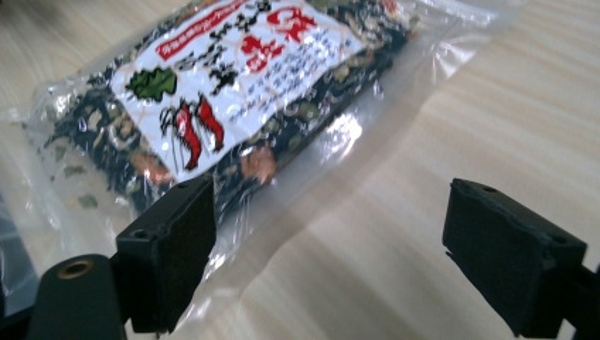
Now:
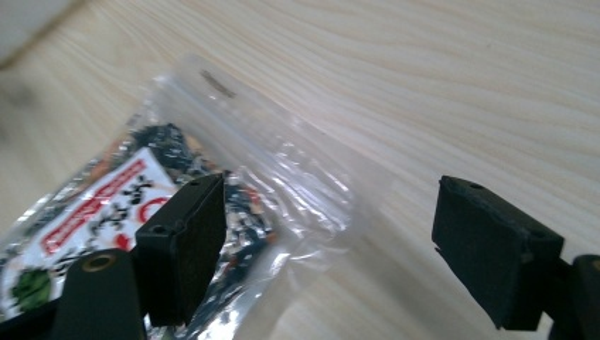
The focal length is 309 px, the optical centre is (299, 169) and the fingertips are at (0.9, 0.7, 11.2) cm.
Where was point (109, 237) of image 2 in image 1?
[235, 39]
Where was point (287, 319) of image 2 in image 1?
[432, 104]
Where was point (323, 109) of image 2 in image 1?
out of view
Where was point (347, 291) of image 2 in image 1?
[491, 80]
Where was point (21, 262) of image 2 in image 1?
[136, 66]
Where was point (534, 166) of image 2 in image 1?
out of view
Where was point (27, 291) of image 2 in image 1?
[143, 86]
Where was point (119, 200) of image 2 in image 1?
[243, 12]
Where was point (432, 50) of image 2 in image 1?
out of view
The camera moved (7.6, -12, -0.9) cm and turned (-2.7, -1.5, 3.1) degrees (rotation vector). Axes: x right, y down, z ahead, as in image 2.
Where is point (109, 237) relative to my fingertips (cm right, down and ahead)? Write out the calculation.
Same point in image 1: (235, 39)
Lens distortion: small
Without the rotation = (235, 39) rotated by (2.7, 1.5, -3.1) degrees = (235, 26)
Shift in y = 26 − 237 = -211 px
Pixels from centre = 26 − 169 = -143 px
Depth = (focal length × move down − pixels from centre × move ahead) ÷ shift = (309 × (-12) − (-143) × (-0.9)) ÷ (-211) = (-3708 − 128.7) ÷ (-211) = -3836.7 ÷ (-211) = 18.2 cm
Right of the camera = (x − centre x) × depth ÷ focal length = (109 − 299) × 18.2 ÷ 309 = -11.2 cm
Down from the camera = (y − centre y) × depth ÷ focal length = (237 − 169) × 18.2 ÷ 309 = 4.0 cm
Offset = (right, down, depth) − fingertips = (-11.2, 4.0, 18.2) − (0.9, 0.7, 11.2) = (-12.1, 3.3, 7.0) cm
Is that point where the fingertips would close? no
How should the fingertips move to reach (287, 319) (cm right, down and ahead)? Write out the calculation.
Same point in image 1: (432, 104)
Lens distortion: small
Without the rotation = (432, 104) rotated by (2.7, 1.5, -3.1) degrees = (439, 80)
Shift in y = 80 − 319 = -239 px
Pixels from centre = 80 − 169 = -89 px
Depth = (focal length × move down − pixels from centre × move ahead) ÷ shift = (309 × (-12) − (-89) × (-0.9)) ÷ (-239) = (-3708 − 80.1) ÷ (-239) = -3788.1 ÷ (-239) = 15.8 cm
Right of the camera = (x − centre x) × depth ÷ focal length = (287 − 299) × 15.8 ÷ 309 = -0.6 cm
Down from the camera = (y − centre y) × depth ÷ focal length = (319 − 169) × 15.8 ÷ 309 = 7.7 cm
Offset = (right, down, depth) − fingertips = (-0.6, 7.7, 15.8) − (0.9, 0.7, 11.2) = (-1.5, 7.0, 4.6) cm
Is that point where the fingertips would close? no
